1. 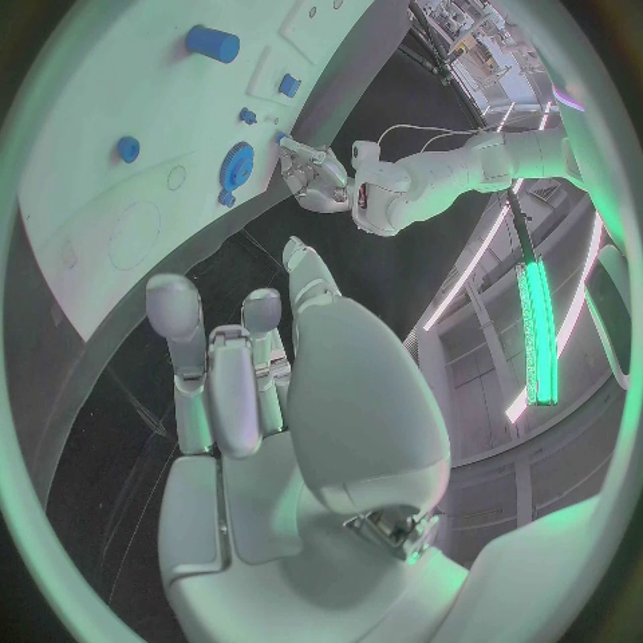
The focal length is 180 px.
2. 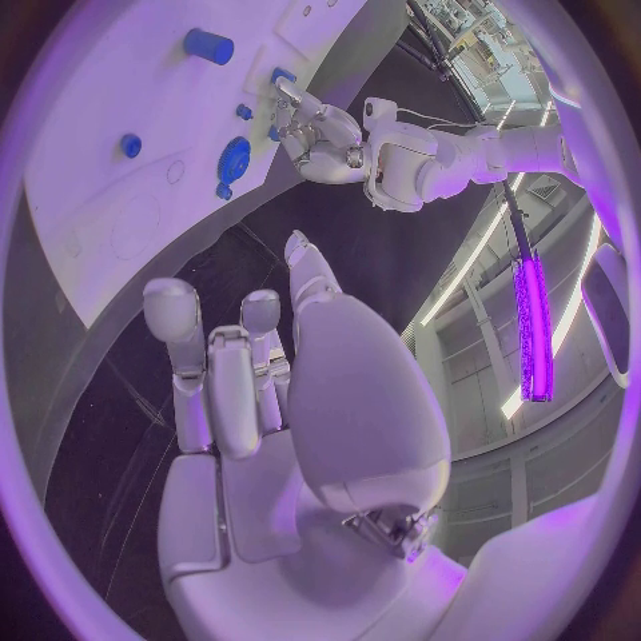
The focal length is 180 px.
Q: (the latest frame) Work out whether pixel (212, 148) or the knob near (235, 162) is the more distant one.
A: The knob near (235, 162) is farther.
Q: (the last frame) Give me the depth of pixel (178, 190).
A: Pixel (178, 190) sits about 152 mm away.
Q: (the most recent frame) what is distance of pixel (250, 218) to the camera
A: 766 mm from the camera.
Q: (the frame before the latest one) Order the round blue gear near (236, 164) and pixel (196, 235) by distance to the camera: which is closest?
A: The round blue gear near (236, 164) is nearer.
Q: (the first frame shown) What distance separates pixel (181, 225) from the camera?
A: Somewhere near 181 mm.
